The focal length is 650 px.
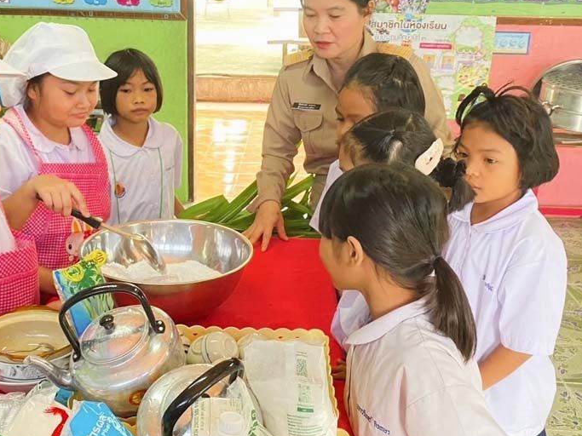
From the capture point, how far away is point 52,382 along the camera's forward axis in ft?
3.01

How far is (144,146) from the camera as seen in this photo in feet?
7.72

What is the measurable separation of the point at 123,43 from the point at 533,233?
3.41 m

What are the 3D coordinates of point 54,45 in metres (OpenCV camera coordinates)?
(-0.62, -0.45, 1.66)

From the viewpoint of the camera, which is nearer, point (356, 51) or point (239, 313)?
point (239, 313)

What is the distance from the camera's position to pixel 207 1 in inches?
547

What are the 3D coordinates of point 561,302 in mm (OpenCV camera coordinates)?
(570, 179, 1439)

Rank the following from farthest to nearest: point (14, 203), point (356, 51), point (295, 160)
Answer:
point (295, 160), point (356, 51), point (14, 203)

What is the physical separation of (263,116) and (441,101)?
229 inches

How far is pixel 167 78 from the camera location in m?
4.31

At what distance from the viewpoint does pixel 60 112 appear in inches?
68.6

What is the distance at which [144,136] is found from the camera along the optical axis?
7.80ft

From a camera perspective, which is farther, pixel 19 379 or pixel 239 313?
pixel 239 313

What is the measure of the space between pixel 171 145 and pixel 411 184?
1.51m

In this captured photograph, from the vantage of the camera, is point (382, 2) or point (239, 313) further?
point (382, 2)

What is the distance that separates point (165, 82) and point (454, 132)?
6.31 ft

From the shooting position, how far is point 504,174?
148 centimetres

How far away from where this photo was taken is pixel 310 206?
2318 millimetres

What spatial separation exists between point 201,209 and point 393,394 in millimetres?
1335

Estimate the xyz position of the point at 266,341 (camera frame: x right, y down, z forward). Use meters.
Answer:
(-0.04, 0.18, 0.98)

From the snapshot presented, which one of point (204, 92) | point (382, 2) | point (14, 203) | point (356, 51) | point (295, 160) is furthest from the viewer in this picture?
point (204, 92)

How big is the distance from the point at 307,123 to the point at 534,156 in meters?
0.99

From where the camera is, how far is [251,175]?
545cm
